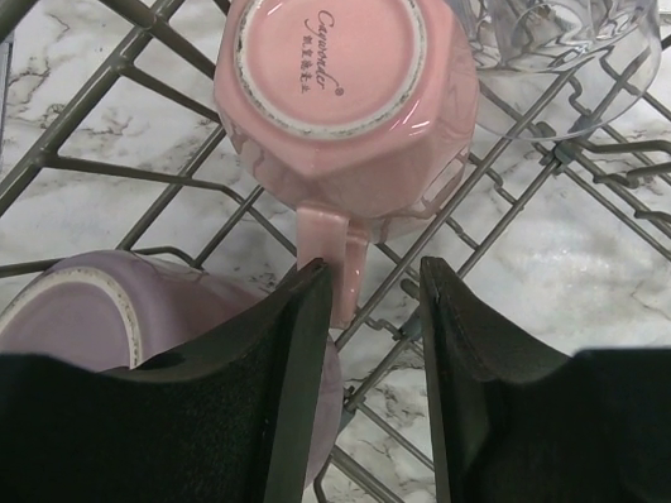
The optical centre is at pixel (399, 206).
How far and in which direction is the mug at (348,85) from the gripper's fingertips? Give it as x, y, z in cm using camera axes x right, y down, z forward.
(-0.5, -4.7, -3.1)
